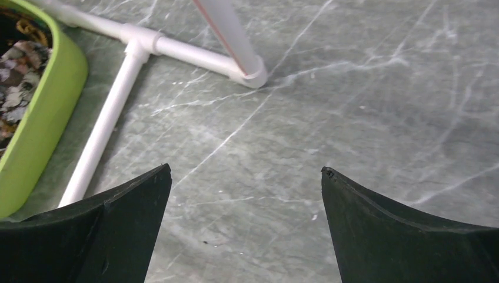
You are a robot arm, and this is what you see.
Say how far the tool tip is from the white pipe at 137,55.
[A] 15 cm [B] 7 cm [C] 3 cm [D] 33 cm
[D]
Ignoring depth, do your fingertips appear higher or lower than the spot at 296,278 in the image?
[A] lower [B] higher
[B]
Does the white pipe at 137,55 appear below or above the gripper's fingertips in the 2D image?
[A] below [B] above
[B]
